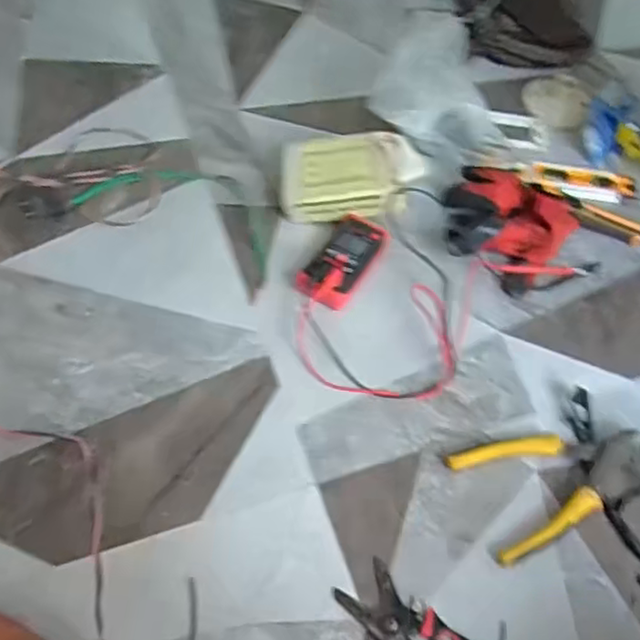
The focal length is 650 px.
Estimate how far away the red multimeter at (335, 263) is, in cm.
74.9
